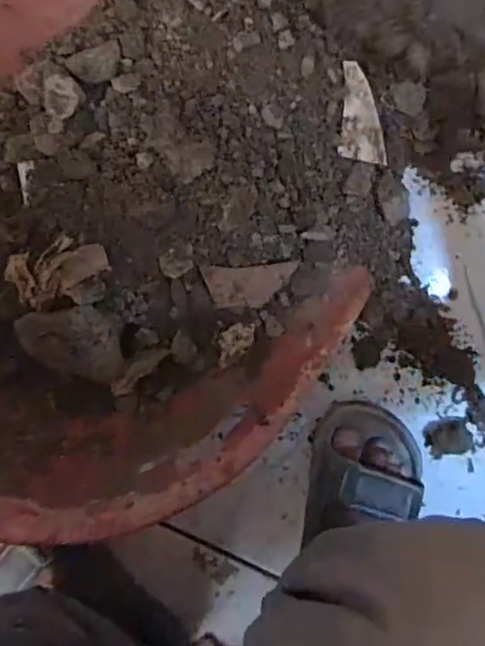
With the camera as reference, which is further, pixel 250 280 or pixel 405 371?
pixel 405 371

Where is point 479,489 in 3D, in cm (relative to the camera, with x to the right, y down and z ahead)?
(24.9, 17.3, 62.7)

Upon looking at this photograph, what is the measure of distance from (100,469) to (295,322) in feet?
0.739

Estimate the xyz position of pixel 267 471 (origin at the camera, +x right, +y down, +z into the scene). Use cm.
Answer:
(2.7, 15.3, 62.5)

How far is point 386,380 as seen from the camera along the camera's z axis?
1.955 feet

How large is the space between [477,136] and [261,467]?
39.4 cm

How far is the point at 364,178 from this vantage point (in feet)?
1.774

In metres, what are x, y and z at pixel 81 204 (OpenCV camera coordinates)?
(-0.143, -0.106, 0.516)

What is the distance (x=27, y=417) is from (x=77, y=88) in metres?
0.301

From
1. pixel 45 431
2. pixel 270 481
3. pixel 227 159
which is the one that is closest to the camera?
pixel 227 159

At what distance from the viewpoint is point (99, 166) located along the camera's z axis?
0.499 metres

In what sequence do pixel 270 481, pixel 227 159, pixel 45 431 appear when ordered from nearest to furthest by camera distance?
pixel 227 159
pixel 45 431
pixel 270 481

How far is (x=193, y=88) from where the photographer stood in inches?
20.33

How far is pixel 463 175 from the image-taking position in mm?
550

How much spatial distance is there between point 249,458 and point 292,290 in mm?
157

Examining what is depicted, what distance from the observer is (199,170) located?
493 millimetres

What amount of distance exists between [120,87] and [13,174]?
128 millimetres

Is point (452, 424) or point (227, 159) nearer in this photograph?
point (227, 159)

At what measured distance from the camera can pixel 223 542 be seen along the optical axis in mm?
641

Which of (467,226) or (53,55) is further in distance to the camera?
(467,226)

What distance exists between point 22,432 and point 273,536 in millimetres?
278

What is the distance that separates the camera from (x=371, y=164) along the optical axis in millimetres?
537

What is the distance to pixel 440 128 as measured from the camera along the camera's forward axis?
0.529m
